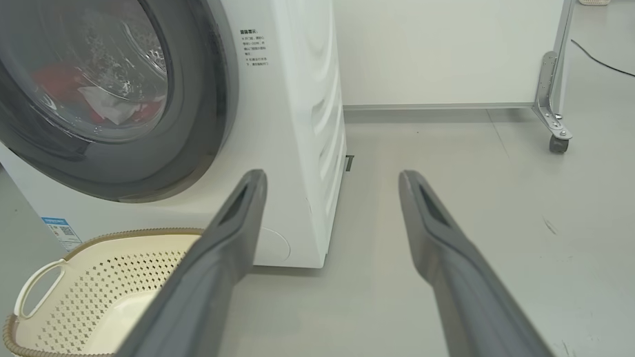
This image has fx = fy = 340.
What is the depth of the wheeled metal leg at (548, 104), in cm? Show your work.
Physical size ≈ 22.9 cm
Edges: (541, 64), (557, 153)
Apparent size = √((557 - 541)² + (153 - 64)²) = 90 px
Distance = focal length · physical size / apparent size = 340 · 22.9 / 90 = 86.5 cm
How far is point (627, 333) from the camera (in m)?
0.45
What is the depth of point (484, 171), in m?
0.81
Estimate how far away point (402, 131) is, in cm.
103.5
